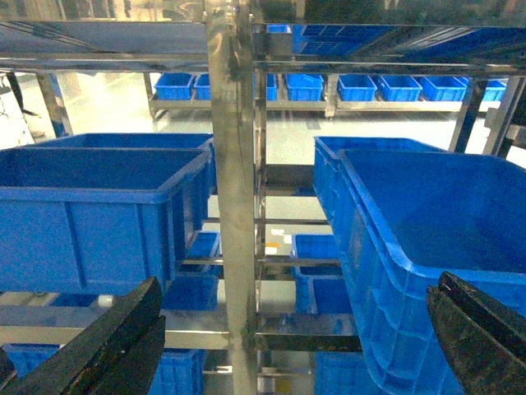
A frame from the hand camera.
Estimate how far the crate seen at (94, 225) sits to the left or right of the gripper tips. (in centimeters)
Left by 25.5 centimetres

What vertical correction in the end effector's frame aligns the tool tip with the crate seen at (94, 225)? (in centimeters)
Down by 19.3 centimetres

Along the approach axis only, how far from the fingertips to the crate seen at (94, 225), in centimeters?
Around 31.3 centimetres

